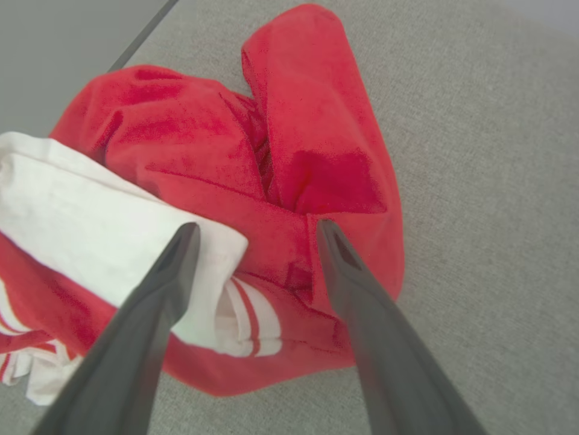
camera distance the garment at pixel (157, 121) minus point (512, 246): -0.047 m
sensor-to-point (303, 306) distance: 0.131 m
